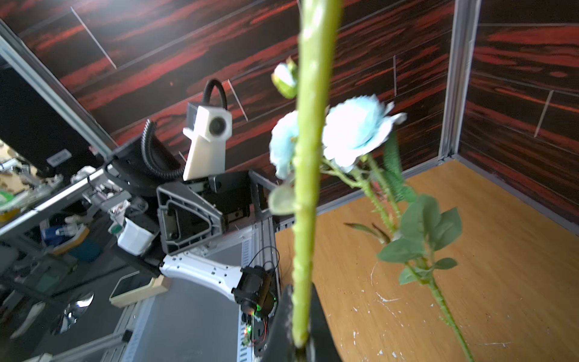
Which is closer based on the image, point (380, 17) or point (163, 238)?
point (163, 238)

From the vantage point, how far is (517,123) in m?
0.52

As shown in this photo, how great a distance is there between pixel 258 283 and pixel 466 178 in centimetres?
69.8

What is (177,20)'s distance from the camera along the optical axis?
46.0 centimetres

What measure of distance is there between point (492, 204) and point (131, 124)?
102.4cm

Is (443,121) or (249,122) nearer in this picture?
(249,122)

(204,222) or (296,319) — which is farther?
(204,222)

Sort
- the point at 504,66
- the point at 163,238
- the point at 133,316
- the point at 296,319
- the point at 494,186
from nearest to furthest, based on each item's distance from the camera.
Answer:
the point at 296,319
the point at 163,238
the point at 504,66
the point at 494,186
the point at 133,316

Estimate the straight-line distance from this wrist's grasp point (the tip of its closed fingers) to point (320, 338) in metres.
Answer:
0.03

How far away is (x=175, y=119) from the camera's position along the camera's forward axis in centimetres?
57.1

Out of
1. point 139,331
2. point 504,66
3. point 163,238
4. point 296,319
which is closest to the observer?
point 296,319

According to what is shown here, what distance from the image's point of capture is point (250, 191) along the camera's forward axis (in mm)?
261

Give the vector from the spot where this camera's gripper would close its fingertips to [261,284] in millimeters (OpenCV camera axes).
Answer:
(-76, 182, 387)

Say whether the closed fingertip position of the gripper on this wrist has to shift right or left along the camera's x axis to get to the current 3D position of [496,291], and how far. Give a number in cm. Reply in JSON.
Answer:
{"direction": "right", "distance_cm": 43.3}

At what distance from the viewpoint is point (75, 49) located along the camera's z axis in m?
0.46

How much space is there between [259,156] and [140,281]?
630 millimetres

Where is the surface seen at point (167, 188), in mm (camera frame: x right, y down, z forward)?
(-115, 8, 186)

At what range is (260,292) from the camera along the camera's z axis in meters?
0.48

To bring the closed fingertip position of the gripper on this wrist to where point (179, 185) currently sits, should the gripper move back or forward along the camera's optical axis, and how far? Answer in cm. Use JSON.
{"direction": "forward", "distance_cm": 9.8}

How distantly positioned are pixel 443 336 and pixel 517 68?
59.4 cm

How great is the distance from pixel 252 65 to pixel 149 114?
1.022ft

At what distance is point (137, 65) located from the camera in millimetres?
492

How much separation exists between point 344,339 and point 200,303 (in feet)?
1.53

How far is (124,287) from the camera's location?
0.76 meters

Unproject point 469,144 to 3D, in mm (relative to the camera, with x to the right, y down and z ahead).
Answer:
(605, -109, 692)

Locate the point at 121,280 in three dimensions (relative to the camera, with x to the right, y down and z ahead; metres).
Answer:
(-0.669, 0.369, 0.789)

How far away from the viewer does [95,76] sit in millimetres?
492
